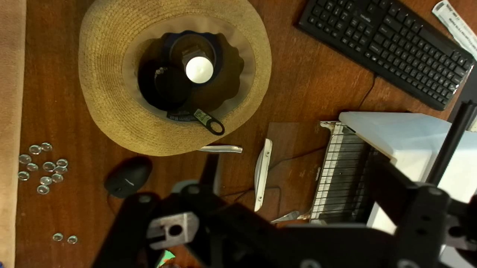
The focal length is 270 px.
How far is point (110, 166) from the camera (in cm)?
56.7
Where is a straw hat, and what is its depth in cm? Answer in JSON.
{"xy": [123, 24], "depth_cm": 38.1}
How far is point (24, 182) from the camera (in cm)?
54.1
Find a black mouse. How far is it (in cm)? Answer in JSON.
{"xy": [128, 177], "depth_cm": 55.1}
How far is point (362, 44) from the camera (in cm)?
56.3
